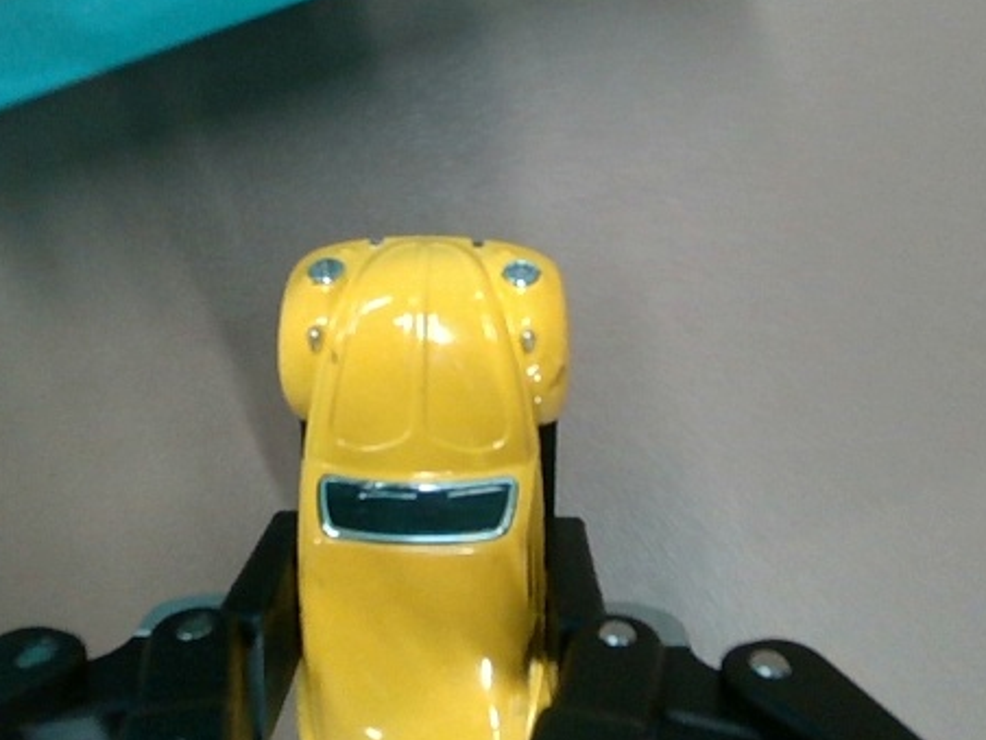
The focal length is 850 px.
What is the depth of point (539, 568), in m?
0.137
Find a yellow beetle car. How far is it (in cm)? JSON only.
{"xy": [422, 341], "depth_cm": 13.3}
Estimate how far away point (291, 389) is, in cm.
14.0
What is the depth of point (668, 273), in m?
0.209
